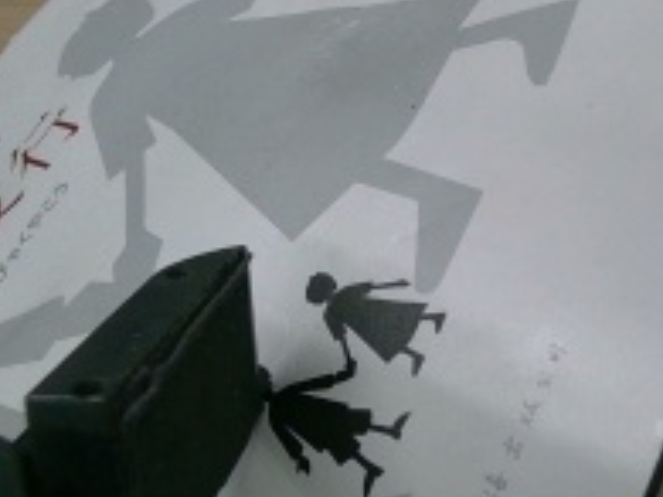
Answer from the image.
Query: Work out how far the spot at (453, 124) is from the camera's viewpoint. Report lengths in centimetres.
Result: 10.2 cm
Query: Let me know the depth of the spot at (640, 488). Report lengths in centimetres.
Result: 6.6 cm
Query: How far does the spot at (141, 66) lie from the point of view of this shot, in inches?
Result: 7.1 in
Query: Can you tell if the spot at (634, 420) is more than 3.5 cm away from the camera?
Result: Yep
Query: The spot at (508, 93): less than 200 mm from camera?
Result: Yep
